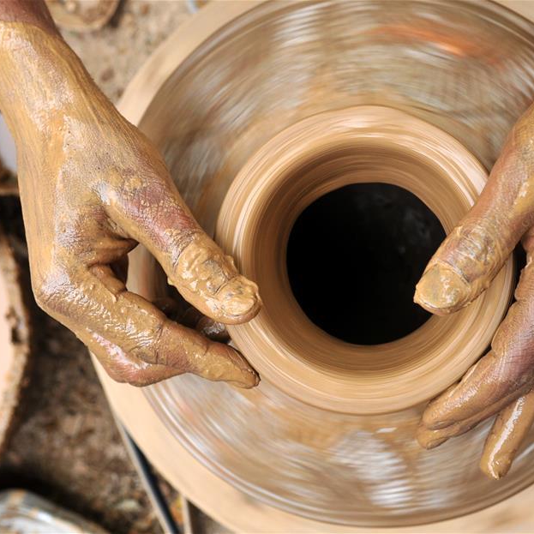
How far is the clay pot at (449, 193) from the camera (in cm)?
59.6
